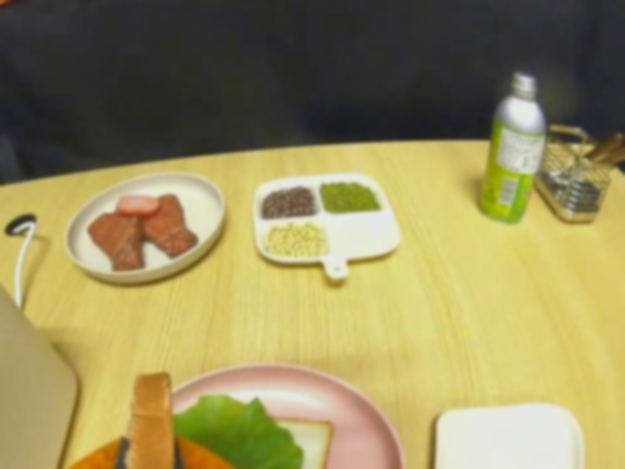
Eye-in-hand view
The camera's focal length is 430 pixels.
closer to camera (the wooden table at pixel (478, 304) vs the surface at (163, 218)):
the wooden table at pixel (478, 304)
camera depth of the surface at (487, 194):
19.4 inches
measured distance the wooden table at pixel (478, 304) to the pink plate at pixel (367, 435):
7.5 inches
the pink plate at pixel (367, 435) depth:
10.7 inches
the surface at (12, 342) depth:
8.2 inches
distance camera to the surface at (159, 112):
27.9 inches
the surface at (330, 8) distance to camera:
23.0 inches
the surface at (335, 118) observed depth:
28.4 inches
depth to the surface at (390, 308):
15.3 inches
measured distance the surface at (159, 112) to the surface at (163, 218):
13.5 inches
